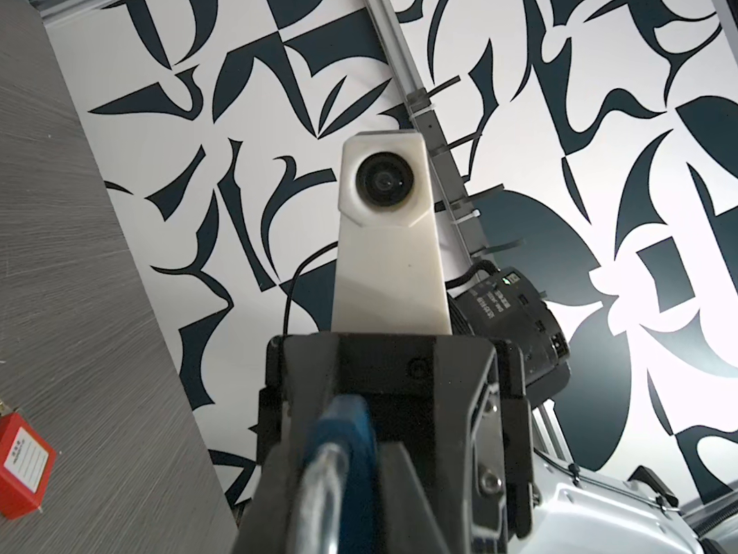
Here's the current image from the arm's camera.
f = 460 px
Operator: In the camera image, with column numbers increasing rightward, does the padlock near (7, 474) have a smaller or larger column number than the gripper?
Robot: smaller
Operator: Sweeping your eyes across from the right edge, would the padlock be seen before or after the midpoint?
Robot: after
